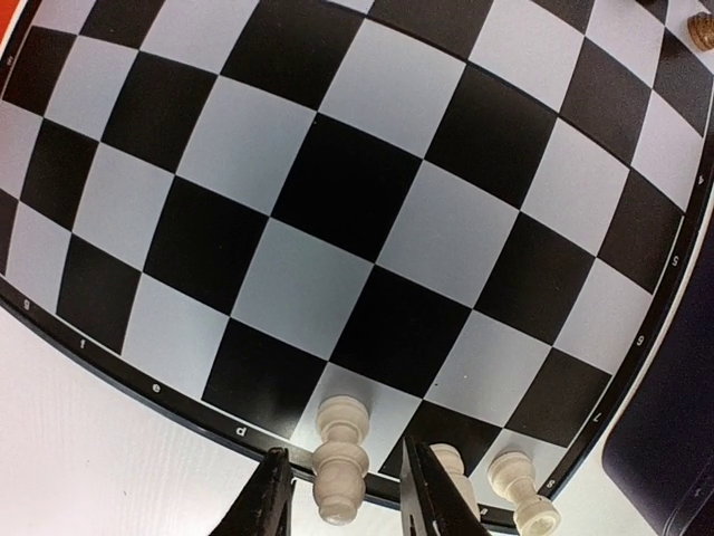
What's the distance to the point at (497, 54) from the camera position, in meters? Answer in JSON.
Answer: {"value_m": 0.094}
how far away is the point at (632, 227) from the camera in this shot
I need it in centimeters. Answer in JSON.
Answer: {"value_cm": 10.2}
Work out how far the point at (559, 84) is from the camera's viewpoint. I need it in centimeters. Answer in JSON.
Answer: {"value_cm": 9.5}
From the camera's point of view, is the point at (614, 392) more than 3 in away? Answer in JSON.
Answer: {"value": true}
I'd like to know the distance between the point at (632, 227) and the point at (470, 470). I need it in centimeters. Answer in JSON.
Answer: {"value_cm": 9.9}
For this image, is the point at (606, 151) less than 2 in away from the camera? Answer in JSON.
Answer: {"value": false}
